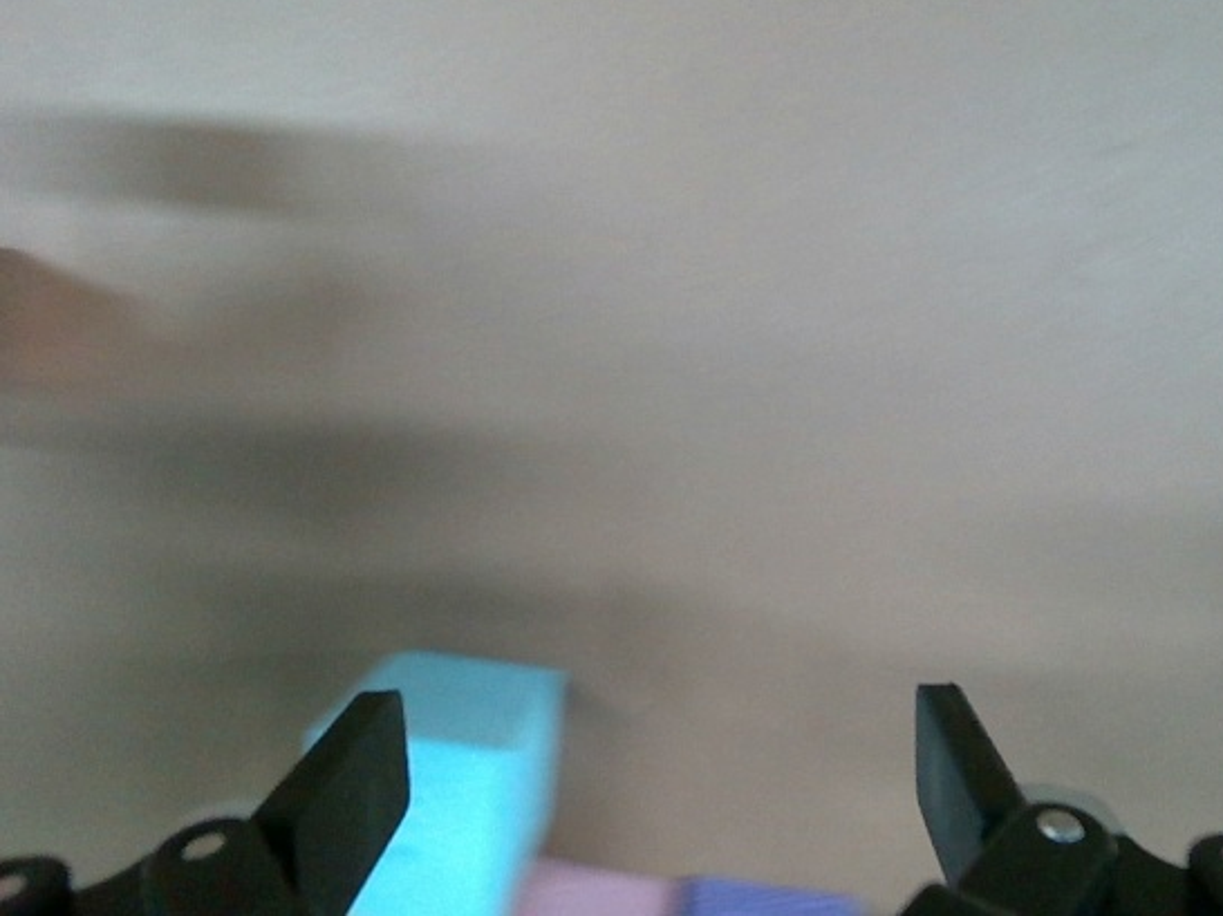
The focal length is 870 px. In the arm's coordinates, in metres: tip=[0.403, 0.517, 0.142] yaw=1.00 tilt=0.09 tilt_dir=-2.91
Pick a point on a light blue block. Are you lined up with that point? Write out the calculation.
Light blue block: pixel (484, 720)
Spot straight below the gripper: (714, 526)
Offset right in the image ≈ -0.071 m
Offset up in the image ≈ -0.051 m
Image right, in the arm's axes = (cos(yaw), sin(yaw)) = (cos(1.00), sin(1.00)) = (0.540, 0.841)
Image up, in the arm's axes = (-sin(yaw), cos(yaw)) = (-0.841, 0.540)
Move = offset right · image right + offset up · image up = -0.071 · (0.540, 0.841) + (-0.051) · (-0.841, 0.540) = (0.005, -0.087) m
Goal = tip + move = (0.403, 0.517) + (0.005, -0.087) = (0.408, 0.430) m
Length of the move = √(0.005² + (-0.087)²) = 0.087 m
Lined up (within 0.02 m)? 0.087 ≥ 0.02, so no
